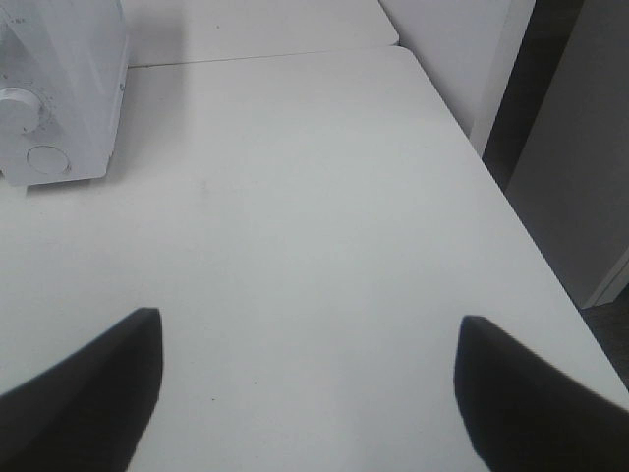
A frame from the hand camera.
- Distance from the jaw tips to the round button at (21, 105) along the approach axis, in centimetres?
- 32.8 centimetres
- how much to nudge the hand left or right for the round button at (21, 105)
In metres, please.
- Left: 0.241 metres
